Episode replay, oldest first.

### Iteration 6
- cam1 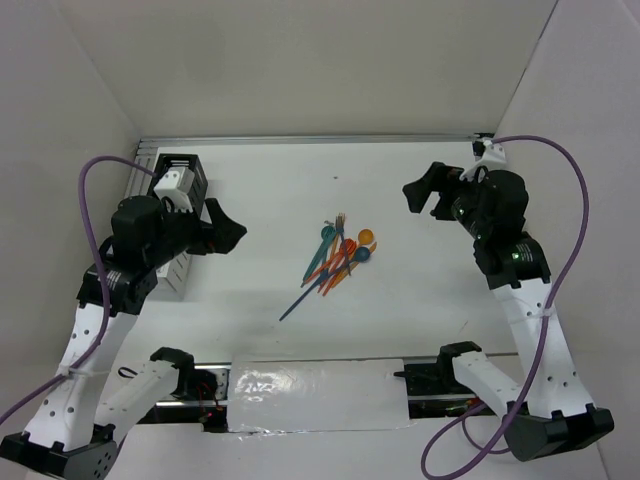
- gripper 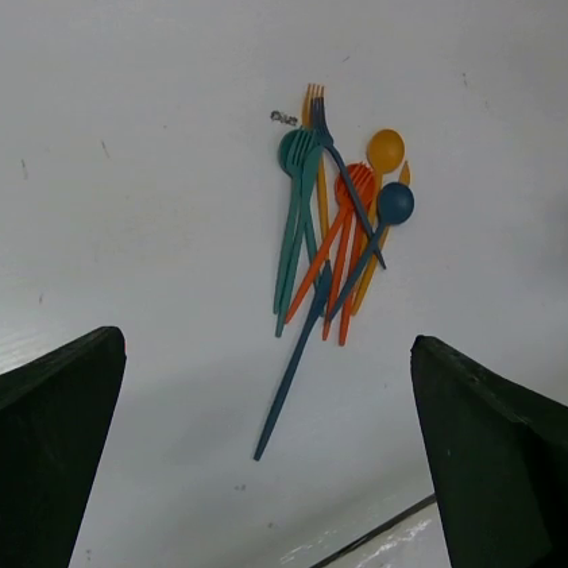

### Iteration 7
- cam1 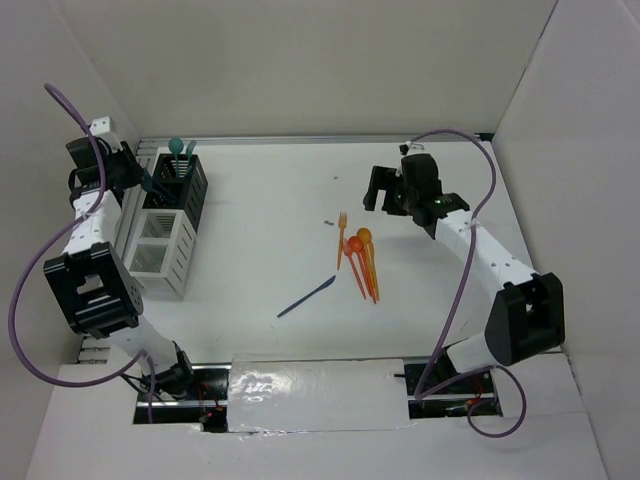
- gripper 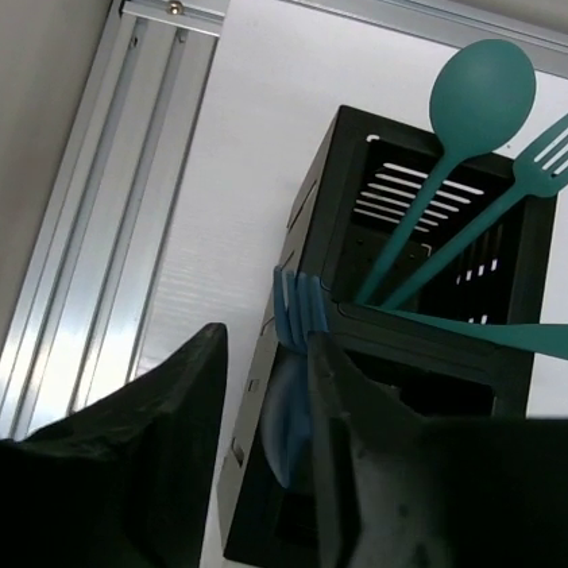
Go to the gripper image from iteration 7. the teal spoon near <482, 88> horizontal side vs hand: Right
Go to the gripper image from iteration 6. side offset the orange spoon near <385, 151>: Right 4.1 in
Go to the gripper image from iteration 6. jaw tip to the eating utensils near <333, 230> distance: 14.1 in
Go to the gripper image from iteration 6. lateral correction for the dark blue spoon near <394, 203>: Right
